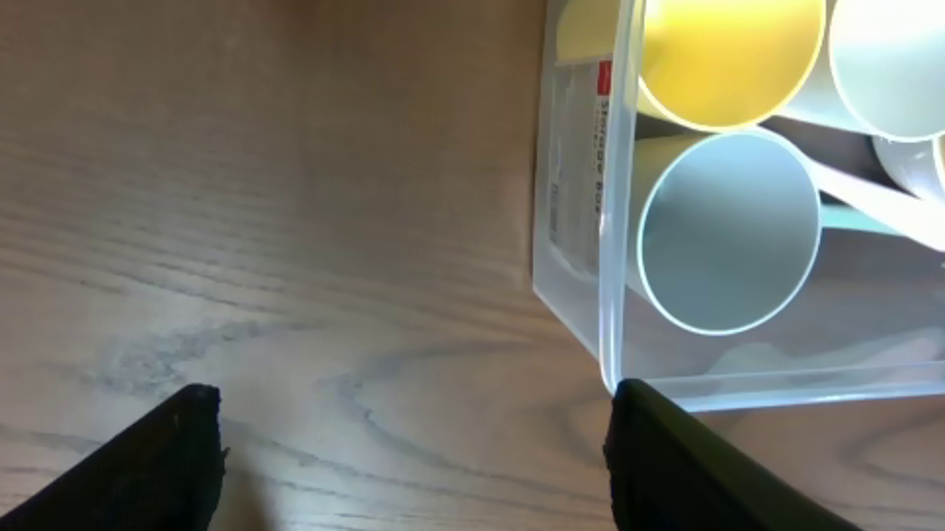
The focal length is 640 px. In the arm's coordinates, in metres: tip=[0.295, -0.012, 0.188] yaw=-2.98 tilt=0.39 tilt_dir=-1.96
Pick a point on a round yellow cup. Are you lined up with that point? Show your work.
Round yellow cup: at (729, 16)
Spot straight below the gripper: (310, 208)
Gap right in the image ≈ 0.167 m
Gap up in the image ≈ 0.083 m
Image right, in the arm's axes = (cos(yaw), sin(yaw)) = (cos(-2.98), sin(-2.98)) = (-0.987, -0.161)
Image up, in the arm's axes = (-sin(yaw), cos(yaw)) = (0.161, -0.987)
Move = gap right * image right + gap up * image up = 0.167 * (-0.987, -0.161) + 0.083 * (0.161, -0.987) = (-0.151, -0.109) m
Goal = tip + move = (0.295, -0.012) + (-0.151, -0.109) = (0.144, -0.121) m
Distance to move = sqrt((-0.151)^2 + (-0.109)^2) = 0.186 m
Lined up (within 0.02 m)? 0.186 >= 0.02, so no
